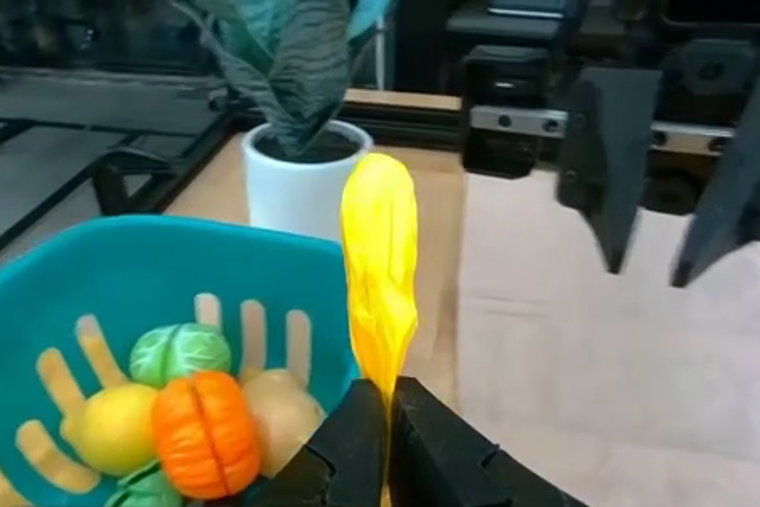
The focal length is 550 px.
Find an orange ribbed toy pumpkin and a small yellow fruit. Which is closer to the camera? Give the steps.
Orange ribbed toy pumpkin: at (203, 421), depth: about 20.7 cm
Small yellow fruit: at (110, 430), depth: about 24.0 cm
Compare the depths: 20.7 < 24.0
Answer: orange ribbed toy pumpkin
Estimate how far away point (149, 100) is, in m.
2.986
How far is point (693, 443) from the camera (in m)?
0.282
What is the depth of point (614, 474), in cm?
26.7
